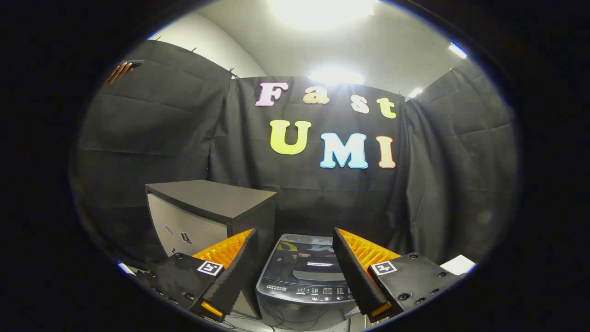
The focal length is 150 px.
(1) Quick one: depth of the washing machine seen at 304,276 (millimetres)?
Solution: Depth: 307 mm.
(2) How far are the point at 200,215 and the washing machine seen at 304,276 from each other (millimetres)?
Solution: Somewhere around 331 mm.
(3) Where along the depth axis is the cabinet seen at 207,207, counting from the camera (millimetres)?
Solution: Maybe 267 mm.
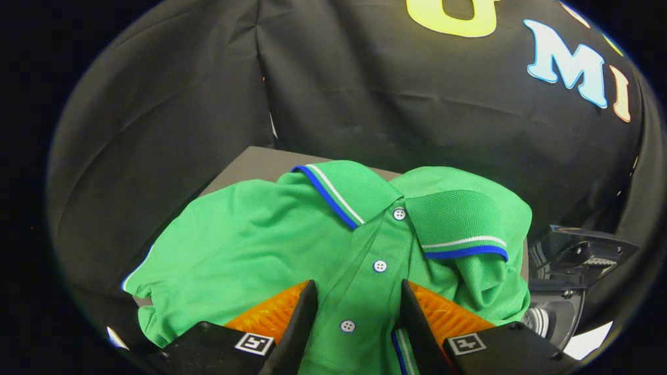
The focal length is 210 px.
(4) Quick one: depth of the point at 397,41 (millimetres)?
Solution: Depth: 466 mm.
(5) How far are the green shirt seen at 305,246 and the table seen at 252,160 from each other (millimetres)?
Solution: Somewhere around 172 mm.
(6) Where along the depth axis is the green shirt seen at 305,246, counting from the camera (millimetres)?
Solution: Maybe 142 mm.
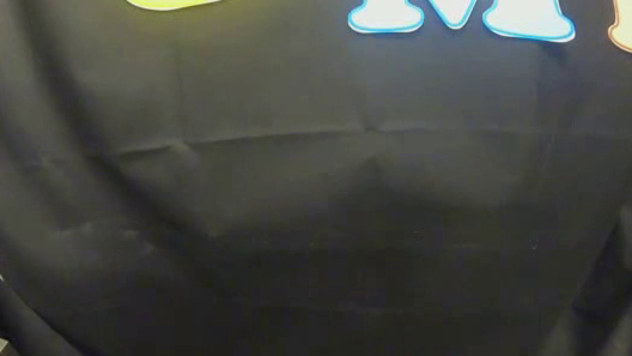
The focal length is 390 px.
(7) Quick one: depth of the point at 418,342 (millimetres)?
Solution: Depth: 734 mm.
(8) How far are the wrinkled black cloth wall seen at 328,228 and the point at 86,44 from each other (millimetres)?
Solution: Somewhere around 604 mm.
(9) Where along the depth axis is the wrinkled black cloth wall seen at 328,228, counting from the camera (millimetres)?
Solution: Maybe 662 mm.
